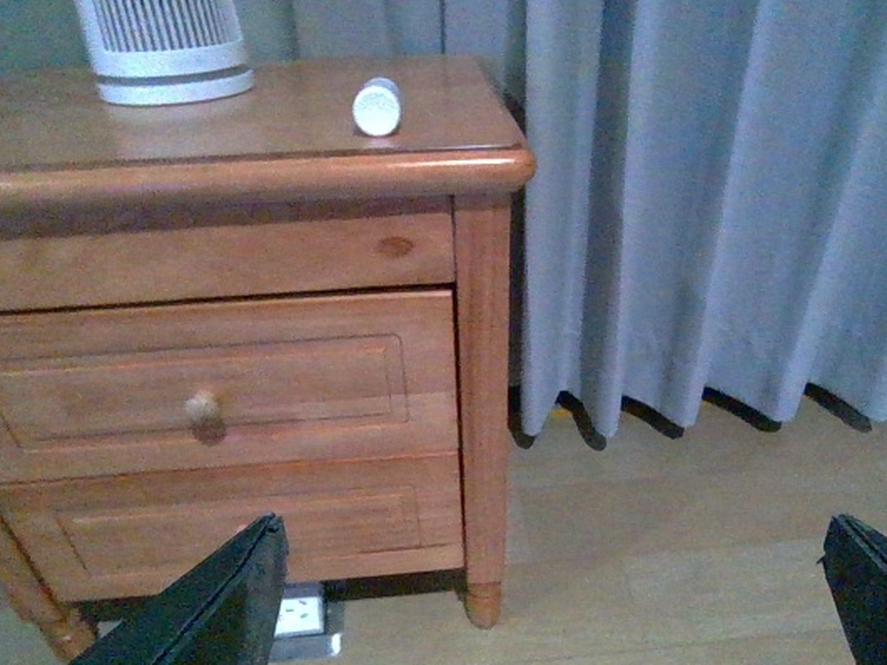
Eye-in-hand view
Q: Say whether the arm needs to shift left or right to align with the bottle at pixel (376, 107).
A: left
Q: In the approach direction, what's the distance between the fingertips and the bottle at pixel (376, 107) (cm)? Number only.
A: 39.1
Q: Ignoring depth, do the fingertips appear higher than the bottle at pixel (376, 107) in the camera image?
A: no
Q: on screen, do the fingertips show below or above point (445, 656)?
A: above
